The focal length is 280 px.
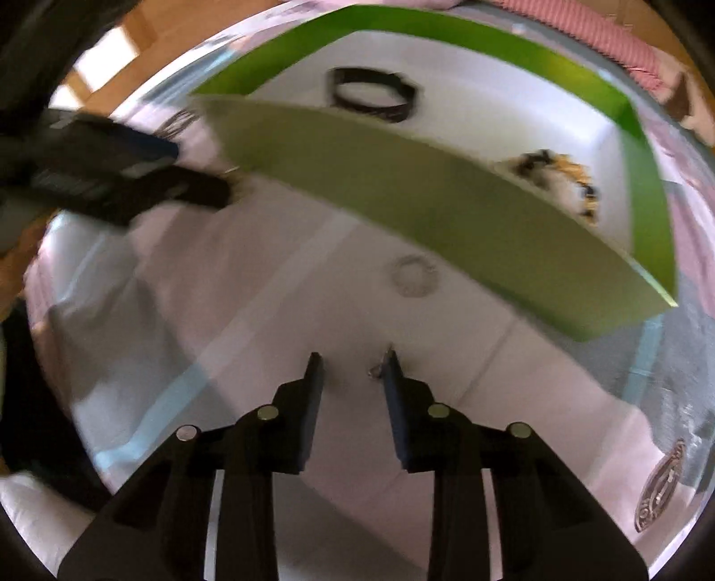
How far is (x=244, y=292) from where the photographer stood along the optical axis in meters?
0.145

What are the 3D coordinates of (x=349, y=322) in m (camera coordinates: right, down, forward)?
(-0.002, 0.015, 0.133)

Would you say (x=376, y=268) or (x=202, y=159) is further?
(x=202, y=159)

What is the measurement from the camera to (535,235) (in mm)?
80

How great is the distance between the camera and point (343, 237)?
0.149 meters

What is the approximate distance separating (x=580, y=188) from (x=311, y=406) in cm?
15.9

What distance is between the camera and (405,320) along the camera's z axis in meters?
0.130

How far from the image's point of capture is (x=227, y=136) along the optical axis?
14.2 centimetres

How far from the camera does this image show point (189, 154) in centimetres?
19.9

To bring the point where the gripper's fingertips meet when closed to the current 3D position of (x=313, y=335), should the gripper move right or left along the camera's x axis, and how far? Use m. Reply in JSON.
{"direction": "left", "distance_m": 0.020}

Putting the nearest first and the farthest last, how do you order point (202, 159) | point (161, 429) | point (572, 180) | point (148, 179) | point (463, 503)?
point (463, 503) < point (148, 179) < point (572, 180) < point (161, 429) < point (202, 159)

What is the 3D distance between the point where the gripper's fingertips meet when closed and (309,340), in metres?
0.026

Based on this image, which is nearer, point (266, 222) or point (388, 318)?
point (388, 318)

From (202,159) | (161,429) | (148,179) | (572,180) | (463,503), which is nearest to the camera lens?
(463,503)

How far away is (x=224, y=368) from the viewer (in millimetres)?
131

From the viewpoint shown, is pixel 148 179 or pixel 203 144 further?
pixel 203 144

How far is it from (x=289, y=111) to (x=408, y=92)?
132mm

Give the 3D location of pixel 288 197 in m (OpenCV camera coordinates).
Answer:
(-0.040, -0.059, 0.163)

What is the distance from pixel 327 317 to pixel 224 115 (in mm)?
128

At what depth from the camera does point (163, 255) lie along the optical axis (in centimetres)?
16.2

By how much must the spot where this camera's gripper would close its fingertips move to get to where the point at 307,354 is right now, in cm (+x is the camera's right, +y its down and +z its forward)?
(-2.3, -0.6, 0.0)

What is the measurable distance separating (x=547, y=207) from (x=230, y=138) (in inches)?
6.77

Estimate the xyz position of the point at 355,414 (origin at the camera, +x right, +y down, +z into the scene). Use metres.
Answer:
(0.001, 0.056, 0.118)

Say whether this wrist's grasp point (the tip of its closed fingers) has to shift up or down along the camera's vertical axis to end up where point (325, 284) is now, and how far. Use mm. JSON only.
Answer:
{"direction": "up", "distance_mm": 40}

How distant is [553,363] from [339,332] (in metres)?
0.113

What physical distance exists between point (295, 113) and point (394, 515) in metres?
0.184

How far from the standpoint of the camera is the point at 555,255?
0.080 m
